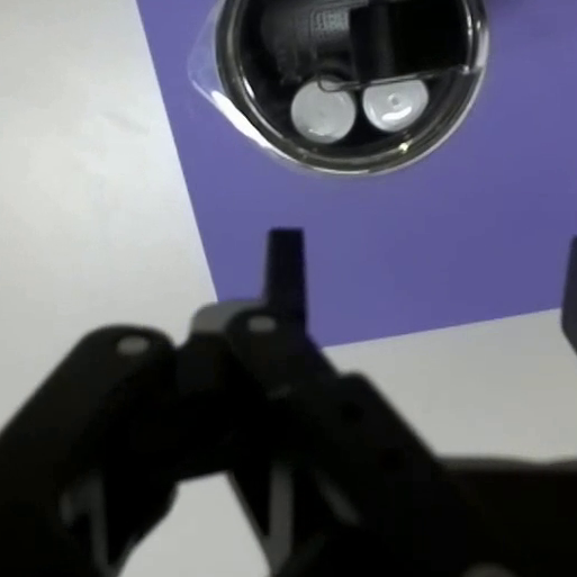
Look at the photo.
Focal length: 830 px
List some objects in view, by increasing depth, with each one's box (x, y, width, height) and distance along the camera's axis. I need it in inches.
1. white round cap: [362, 80, 68, 53], 10.7 in
2. white round cap: [290, 79, 67, 65], 10.8 in

